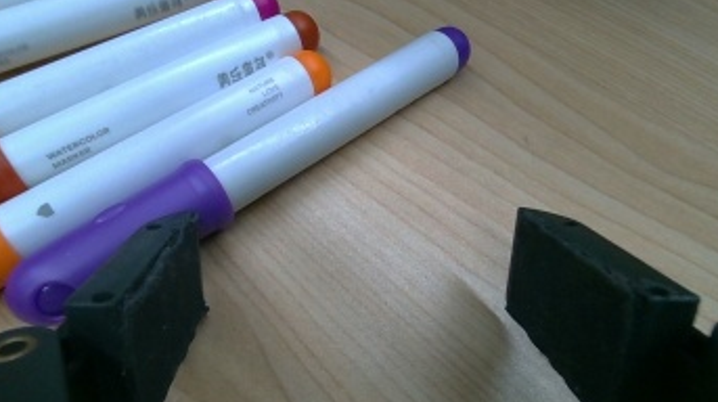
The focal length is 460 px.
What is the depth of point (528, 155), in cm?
13.3
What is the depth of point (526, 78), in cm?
14.8
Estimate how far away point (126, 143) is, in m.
0.106
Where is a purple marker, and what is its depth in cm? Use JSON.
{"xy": [214, 185], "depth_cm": 10.4}
